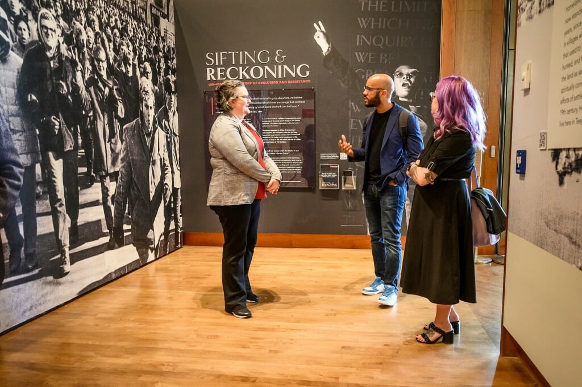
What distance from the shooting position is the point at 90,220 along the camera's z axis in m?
3.71

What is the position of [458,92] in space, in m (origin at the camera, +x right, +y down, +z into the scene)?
(0.91, -0.55, 2.33)

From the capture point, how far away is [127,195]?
4.27 meters

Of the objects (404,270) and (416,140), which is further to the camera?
(416,140)

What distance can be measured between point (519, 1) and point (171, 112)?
399cm

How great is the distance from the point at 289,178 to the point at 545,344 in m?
3.64

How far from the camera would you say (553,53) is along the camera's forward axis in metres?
1.89

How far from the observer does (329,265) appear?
454cm

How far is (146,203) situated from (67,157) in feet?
4.23

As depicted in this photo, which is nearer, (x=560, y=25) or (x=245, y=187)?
(x=560, y=25)

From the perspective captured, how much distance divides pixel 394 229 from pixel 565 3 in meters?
1.89

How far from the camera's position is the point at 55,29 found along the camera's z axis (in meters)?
3.30

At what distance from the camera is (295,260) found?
474 cm

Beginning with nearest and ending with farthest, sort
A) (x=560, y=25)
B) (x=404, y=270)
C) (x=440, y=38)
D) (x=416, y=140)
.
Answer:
1. (x=560, y=25)
2. (x=404, y=270)
3. (x=416, y=140)
4. (x=440, y=38)

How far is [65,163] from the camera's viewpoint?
3395 millimetres

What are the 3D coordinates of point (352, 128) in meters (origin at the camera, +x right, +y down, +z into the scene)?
(0.74, -0.79, 5.18)

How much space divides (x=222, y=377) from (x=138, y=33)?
3.64 metres

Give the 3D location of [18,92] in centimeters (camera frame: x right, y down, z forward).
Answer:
(-189, -70, 297)

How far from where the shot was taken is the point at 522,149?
2.26 meters

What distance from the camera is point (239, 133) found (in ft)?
9.82

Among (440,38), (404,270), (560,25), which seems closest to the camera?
(560,25)

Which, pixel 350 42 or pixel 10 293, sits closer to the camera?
pixel 10 293

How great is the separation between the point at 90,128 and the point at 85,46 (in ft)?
2.26
